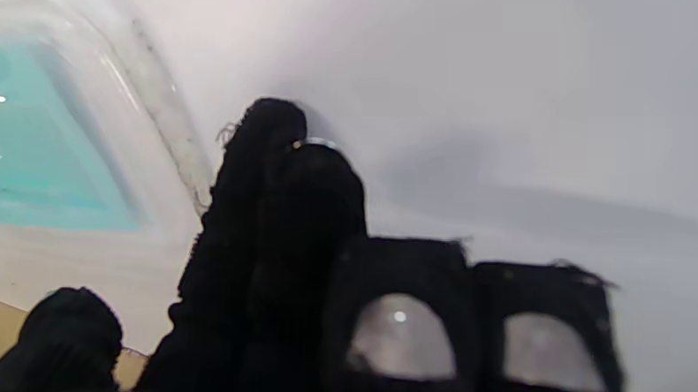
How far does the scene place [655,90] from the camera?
97mm

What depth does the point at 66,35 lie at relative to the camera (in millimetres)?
121

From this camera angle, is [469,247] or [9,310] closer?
[469,247]

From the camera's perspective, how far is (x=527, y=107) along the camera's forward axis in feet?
0.343

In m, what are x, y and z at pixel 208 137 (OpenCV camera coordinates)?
(-0.039, -0.016, 0.130)

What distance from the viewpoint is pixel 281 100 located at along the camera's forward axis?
0.115 meters

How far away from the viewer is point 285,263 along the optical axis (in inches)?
3.08

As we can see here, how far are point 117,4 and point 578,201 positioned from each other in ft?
0.380

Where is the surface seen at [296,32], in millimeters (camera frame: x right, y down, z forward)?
(-12, -35, 106)

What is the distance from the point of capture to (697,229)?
0.369 feet

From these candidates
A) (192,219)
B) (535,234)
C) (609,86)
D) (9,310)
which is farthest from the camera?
(9,310)

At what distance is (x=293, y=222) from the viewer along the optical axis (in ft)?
0.263

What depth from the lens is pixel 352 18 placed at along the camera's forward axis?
10.2cm

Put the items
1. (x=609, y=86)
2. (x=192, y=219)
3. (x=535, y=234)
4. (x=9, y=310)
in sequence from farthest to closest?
1. (x=9, y=310)
2. (x=192, y=219)
3. (x=535, y=234)
4. (x=609, y=86)

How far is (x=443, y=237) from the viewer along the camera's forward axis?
131 millimetres

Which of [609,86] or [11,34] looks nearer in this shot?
[609,86]

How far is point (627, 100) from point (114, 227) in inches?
6.16

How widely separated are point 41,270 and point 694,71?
0.779 ft

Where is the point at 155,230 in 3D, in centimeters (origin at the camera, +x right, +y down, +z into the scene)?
(-6.9, 1.2, 16.2)

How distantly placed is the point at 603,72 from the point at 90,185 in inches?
5.87

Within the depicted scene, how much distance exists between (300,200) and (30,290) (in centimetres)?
21.4

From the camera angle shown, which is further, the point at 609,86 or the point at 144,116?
the point at 144,116

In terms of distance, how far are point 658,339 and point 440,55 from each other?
0.308 ft
